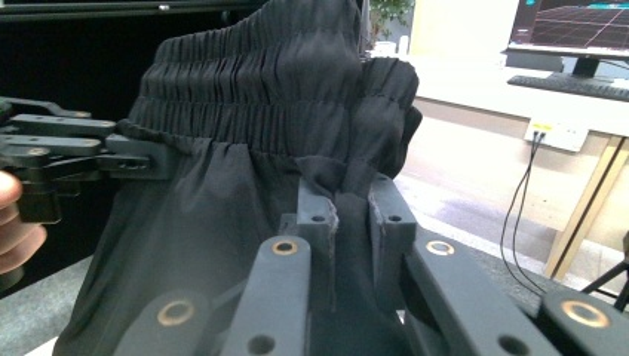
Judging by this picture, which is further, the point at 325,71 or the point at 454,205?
the point at 454,205

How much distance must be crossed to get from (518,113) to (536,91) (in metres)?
0.165

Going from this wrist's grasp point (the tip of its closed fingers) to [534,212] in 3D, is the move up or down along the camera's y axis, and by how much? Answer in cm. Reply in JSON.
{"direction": "down", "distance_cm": 14.0}

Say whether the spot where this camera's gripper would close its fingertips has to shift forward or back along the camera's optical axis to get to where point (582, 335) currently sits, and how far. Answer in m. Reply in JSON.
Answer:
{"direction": "back", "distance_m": 0.061}

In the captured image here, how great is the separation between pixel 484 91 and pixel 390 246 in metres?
1.404

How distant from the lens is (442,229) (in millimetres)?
1679

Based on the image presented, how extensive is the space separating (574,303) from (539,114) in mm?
1354

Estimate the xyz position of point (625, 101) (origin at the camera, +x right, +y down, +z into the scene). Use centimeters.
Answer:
(107.1, -26.1, 110.4)

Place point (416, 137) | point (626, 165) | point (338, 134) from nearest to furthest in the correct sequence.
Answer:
point (338, 134)
point (626, 165)
point (416, 137)

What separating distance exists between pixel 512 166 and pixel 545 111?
0.258 m

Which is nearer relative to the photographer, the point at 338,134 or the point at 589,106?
the point at 338,134

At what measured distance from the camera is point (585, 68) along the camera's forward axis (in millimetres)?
1365

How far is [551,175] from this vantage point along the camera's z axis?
4.049 feet

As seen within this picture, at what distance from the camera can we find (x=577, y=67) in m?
1.373

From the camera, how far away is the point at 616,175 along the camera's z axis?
1105 mm

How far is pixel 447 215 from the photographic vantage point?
5.806 ft

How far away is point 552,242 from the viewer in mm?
1554

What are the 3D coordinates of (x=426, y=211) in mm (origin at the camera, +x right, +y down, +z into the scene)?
(631, 190, 1808)

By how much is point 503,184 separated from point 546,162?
0.185 metres

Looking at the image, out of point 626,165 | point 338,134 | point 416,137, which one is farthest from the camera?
point 416,137

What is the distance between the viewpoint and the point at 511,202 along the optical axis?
1372 mm

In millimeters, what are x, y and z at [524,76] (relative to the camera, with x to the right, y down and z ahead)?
(935, -450, 1422)

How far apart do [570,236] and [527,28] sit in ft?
2.923

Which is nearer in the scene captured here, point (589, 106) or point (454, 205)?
point (589, 106)

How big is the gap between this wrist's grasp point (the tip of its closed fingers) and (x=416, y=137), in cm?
151.9

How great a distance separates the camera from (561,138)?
1135 millimetres

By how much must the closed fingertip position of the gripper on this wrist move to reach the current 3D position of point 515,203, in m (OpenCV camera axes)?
(0.848, 0.106, 1.251)
